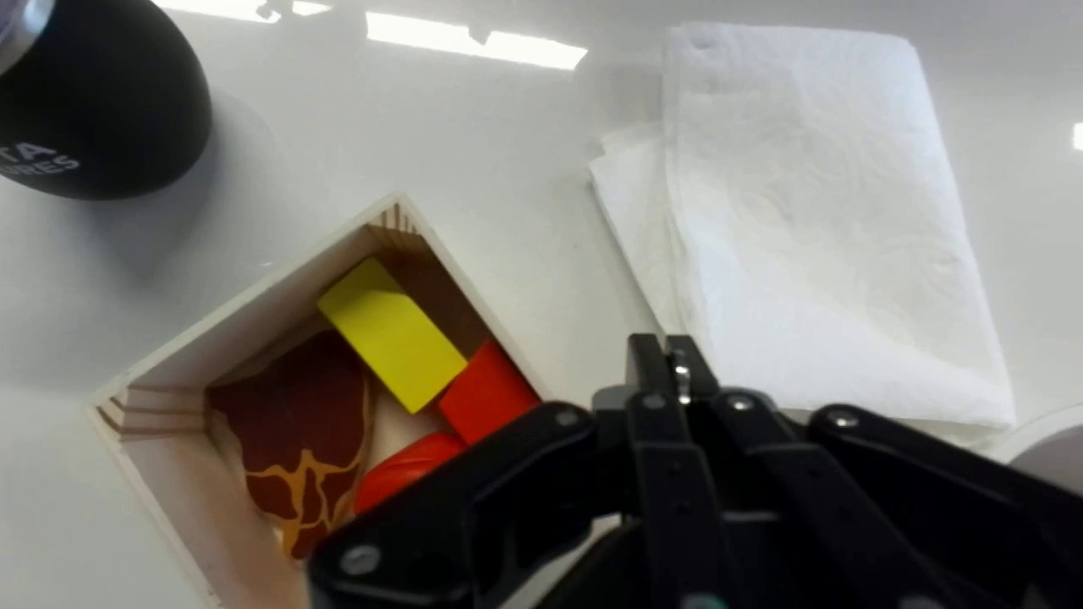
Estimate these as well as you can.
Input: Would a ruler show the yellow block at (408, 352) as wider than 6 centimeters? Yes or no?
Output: no
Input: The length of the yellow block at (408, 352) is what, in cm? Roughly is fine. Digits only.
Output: 6
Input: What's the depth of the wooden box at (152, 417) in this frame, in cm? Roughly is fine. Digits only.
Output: 23
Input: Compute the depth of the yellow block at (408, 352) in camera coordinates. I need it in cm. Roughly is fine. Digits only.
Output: 24
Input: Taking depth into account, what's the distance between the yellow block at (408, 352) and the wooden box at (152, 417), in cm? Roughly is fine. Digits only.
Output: 9
